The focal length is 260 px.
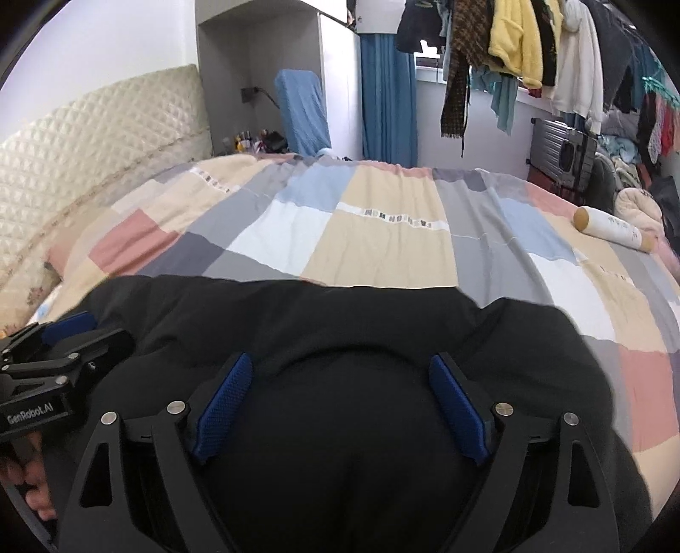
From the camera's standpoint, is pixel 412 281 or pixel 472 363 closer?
pixel 472 363

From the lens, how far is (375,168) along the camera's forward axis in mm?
661

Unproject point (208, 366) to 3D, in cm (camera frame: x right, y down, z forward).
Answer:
(-6.8, 4.4, 12.2)

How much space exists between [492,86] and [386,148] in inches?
37.54

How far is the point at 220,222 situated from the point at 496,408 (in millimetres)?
549

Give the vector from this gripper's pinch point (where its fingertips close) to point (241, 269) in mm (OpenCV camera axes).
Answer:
(-154, -60, 272)

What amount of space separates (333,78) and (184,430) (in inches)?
59.75

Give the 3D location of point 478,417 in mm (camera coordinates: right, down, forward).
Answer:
(44, 41, 65)

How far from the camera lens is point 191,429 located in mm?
61

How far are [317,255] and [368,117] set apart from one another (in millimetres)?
1714

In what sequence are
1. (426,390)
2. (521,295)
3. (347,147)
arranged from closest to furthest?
(426,390)
(521,295)
(347,147)

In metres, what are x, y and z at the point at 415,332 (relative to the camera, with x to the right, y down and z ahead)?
(0.041, 0.025, 0.131)

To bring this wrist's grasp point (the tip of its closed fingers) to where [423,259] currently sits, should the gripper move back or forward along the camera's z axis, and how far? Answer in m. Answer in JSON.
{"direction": "forward", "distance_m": 0.256}

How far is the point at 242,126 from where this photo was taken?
3.774ft

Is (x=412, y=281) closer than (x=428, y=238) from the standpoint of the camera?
Yes

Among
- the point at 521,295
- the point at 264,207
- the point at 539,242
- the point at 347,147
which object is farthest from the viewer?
the point at 347,147

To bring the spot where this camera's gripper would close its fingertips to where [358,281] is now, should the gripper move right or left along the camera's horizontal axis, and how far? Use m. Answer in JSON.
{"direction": "right", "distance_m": 0.029}

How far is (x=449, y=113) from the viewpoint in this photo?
0.966 m

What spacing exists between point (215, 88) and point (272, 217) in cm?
96.0

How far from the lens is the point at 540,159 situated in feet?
4.216

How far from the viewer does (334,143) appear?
129.7 centimetres

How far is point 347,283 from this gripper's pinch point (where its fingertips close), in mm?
242

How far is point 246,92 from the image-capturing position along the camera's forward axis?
105.2 centimetres

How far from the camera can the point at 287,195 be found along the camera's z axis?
0.566 metres

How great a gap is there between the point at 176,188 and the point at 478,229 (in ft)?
2.358

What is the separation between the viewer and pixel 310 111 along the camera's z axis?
37.27 inches
